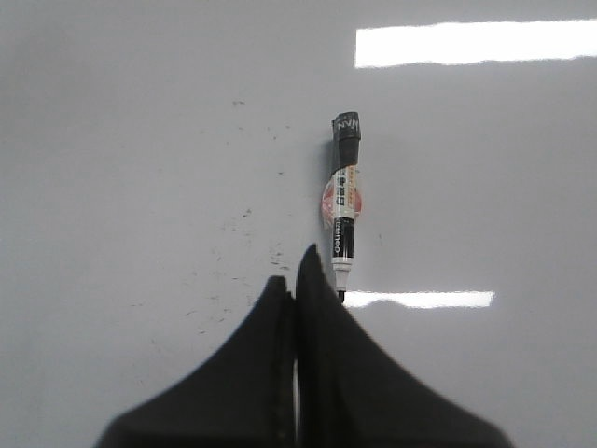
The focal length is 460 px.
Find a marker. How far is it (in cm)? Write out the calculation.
Location: (342, 201)
Edge pixels: (343, 300), (346, 112)
Size in pixels = sqrt((346 - 343)^2 + (300 - 112)^2) = 188 px
Actual size ≈ 13.5 cm
Distance = focal length * actual size / size in pixels = 460 * 13.5 / 188 = 33.0 cm
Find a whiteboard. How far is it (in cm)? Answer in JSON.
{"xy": [140, 140], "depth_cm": 36.1}
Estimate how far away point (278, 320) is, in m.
0.098
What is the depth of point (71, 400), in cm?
31.2
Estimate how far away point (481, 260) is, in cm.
33.4
